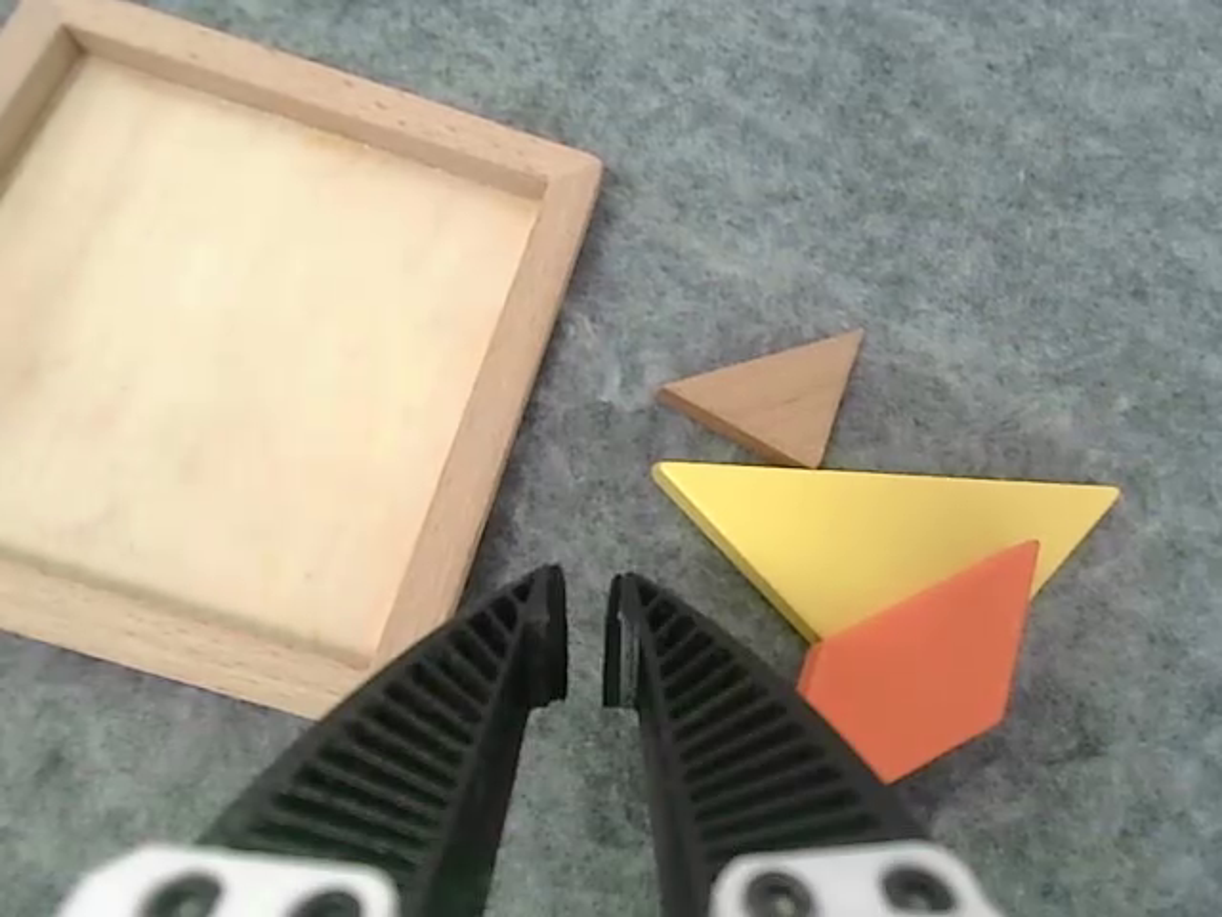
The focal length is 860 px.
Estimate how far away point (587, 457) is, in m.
0.171
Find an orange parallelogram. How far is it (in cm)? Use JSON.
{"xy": [927, 660], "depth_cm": 15.3}
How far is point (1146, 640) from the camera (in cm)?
17.5
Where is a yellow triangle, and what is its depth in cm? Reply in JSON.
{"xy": [860, 526], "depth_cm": 16.6}
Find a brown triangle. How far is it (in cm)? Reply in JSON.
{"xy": [774, 396], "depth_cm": 17.1}
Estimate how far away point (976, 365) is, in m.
0.191
